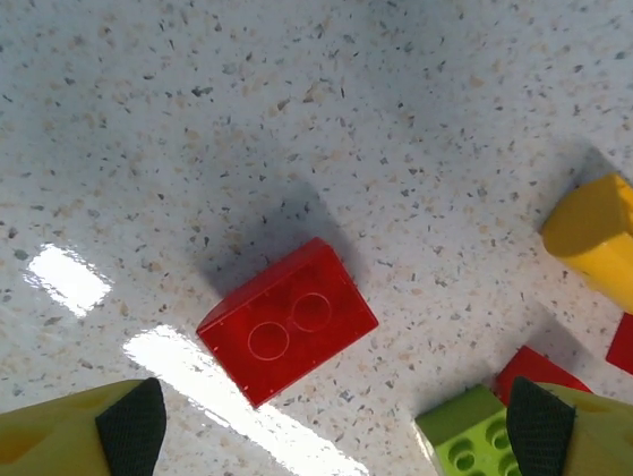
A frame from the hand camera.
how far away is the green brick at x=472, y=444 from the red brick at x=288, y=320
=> Roughly 87 mm
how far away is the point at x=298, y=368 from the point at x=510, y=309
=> Roughly 92 mm
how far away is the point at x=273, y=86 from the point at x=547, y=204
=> Roughly 114 mm
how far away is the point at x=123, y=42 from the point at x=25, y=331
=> Roughly 98 mm
